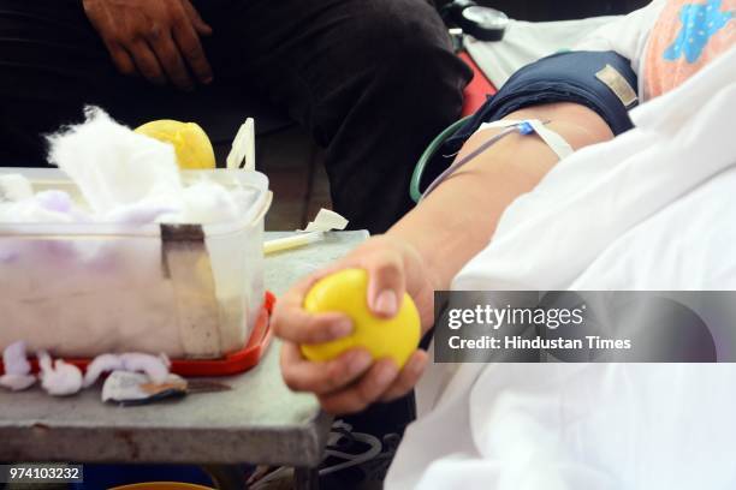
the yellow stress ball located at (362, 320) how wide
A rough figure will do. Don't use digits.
seven centimetres
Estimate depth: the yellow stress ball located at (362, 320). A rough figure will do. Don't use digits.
sixty-two centimetres
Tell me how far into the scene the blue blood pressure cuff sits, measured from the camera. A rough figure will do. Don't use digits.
ninety centimetres
